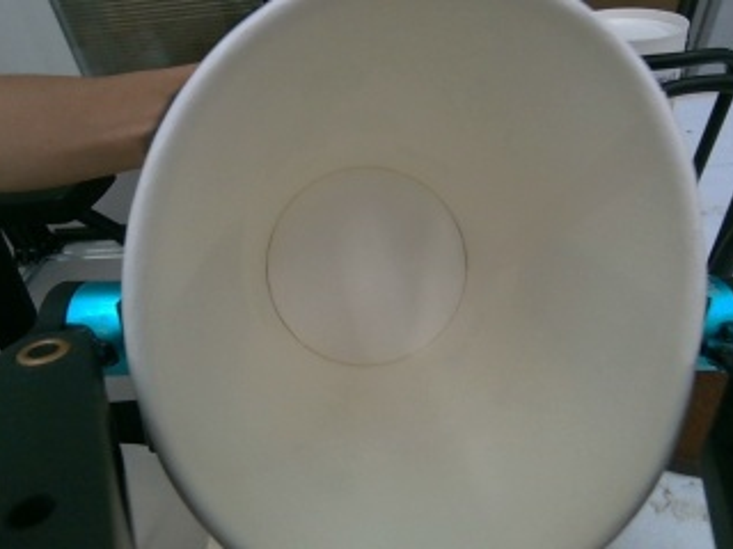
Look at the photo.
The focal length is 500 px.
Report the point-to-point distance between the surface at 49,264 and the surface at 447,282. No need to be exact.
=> roughly 1.67 metres
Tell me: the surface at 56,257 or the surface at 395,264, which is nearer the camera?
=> The surface at 395,264 is in front.
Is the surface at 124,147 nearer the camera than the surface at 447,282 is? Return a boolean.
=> false
